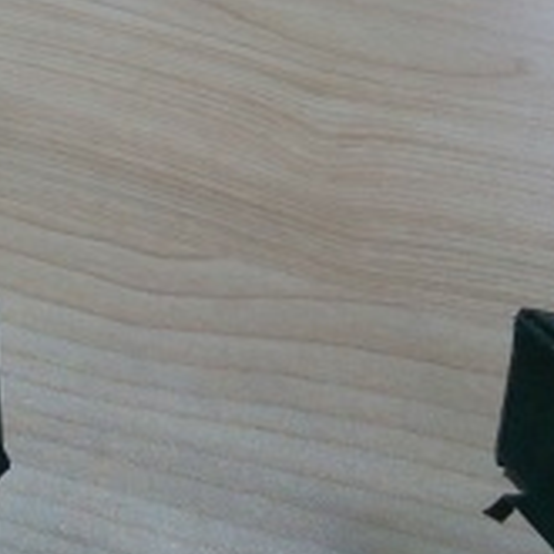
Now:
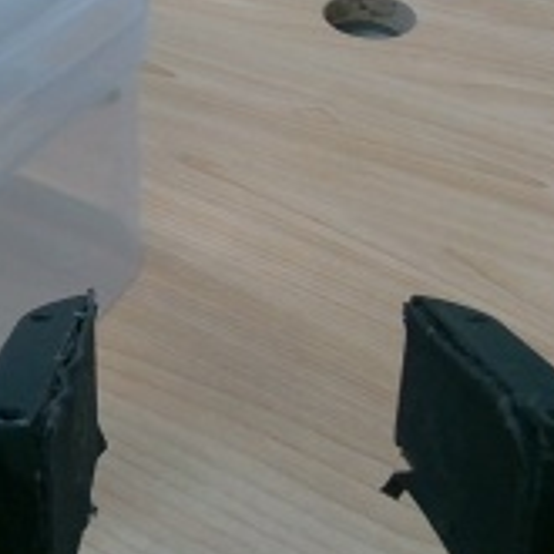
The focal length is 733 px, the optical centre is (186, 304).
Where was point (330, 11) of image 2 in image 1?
out of view
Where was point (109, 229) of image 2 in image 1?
out of view
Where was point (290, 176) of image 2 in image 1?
out of view
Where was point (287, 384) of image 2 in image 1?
out of view
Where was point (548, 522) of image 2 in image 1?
on the gripper
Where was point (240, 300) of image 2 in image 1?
out of view
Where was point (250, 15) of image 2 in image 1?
out of view
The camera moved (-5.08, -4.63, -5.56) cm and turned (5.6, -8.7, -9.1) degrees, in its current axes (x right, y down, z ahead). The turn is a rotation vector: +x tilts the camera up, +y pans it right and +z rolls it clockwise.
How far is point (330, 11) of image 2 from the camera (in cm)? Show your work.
Same point in image 1: out of view, so can't triangulate
Estimated depth ≈ 40.1 cm
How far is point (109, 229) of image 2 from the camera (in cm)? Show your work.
Same point in image 1: out of view, so can't triangulate
Estimated depth ≈ 28.7 cm
